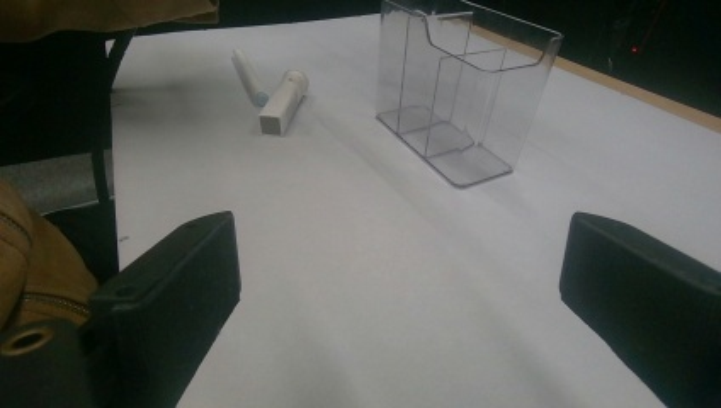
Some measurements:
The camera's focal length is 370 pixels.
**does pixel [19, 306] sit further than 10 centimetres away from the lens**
yes

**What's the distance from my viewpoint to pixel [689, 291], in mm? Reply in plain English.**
The z-distance from the camera to pixel [689, 291] is 61 millimetres.

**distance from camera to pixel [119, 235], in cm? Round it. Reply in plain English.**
Pixel [119, 235] is at a depth of 22 centimetres.

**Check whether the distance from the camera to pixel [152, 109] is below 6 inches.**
no

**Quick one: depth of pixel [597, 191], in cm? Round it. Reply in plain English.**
The distance from the camera to pixel [597, 191] is 28 centimetres.

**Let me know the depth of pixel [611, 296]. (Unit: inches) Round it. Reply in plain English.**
From the lens, pixel [611, 296] is about 3 inches away.

